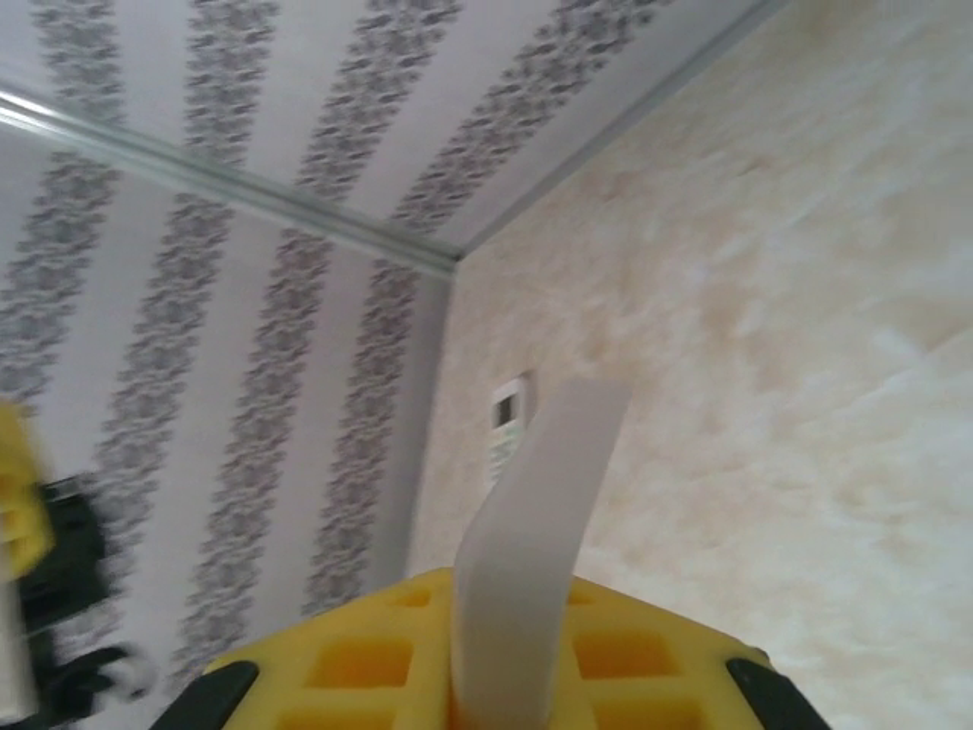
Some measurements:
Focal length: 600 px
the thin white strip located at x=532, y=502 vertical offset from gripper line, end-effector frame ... up: 3.4 centimeters
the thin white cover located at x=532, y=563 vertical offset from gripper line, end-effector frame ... up: 3.2 centimeters
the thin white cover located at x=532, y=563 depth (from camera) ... 5.5 centimeters
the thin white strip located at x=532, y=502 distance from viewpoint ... 6.1 centimeters
